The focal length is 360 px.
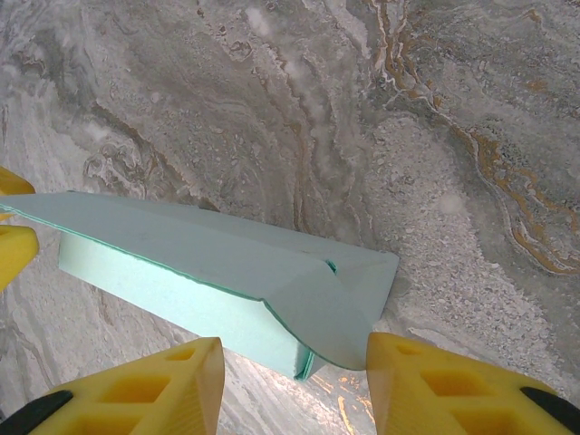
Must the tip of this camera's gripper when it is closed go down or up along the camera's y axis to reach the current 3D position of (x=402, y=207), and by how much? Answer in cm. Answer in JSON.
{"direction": "up", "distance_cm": 4.2}

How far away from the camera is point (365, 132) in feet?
0.736

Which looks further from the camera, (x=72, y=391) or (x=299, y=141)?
(x=299, y=141)

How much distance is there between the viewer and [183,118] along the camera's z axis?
0.298 meters

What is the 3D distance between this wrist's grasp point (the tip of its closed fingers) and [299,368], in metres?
0.030

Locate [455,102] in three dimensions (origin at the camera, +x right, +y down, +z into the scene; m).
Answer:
(0.094, -0.066, 0.202)

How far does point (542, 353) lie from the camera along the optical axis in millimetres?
171

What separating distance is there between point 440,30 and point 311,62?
3.33 inches

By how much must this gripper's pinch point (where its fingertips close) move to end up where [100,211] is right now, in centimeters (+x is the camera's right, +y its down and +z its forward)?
(-8.4, -3.8, 5.9)

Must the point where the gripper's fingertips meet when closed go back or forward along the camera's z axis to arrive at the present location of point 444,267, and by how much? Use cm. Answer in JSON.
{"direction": "forward", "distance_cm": 10.1}

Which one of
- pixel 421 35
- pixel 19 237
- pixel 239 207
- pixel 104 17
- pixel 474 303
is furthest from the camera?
pixel 104 17

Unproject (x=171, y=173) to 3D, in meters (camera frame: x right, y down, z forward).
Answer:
(-0.100, -0.037, 0.297)

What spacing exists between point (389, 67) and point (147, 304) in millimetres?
194

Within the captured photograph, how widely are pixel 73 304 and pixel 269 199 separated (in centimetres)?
23.1

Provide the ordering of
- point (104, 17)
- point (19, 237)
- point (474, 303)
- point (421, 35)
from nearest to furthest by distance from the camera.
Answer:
point (19, 237)
point (474, 303)
point (421, 35)
point (104, 17)

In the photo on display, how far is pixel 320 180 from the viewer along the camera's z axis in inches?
9.24

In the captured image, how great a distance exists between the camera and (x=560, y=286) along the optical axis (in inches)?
6.70

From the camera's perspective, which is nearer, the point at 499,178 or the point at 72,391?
the point at 72,391

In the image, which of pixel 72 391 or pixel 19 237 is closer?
pixel 72 391

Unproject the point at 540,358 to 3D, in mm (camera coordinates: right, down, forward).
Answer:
(121, 68, 171)

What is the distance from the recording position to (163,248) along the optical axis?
0.115m

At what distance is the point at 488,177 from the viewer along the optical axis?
0.190 m

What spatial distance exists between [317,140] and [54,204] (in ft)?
0.509

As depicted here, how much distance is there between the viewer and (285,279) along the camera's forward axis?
96 millimetres

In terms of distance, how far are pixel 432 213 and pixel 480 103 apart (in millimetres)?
66

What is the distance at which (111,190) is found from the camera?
0.328 meters

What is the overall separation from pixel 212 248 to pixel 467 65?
180 mm
